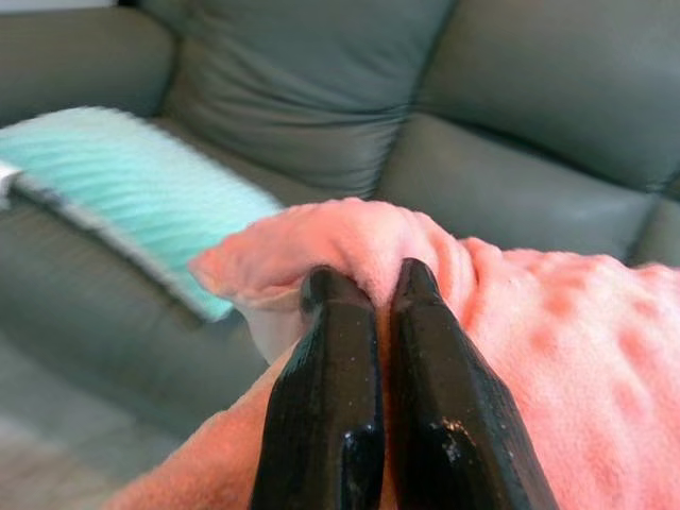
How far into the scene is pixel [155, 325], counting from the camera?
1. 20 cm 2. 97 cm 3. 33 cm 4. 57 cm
4
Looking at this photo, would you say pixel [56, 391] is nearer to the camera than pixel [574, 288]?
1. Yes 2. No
2
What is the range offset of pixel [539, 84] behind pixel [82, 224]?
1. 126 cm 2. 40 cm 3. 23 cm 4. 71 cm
3
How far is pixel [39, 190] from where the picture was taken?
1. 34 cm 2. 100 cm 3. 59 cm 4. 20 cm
3
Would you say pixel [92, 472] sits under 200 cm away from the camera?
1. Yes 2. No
1
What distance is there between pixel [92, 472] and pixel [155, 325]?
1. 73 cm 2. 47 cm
2
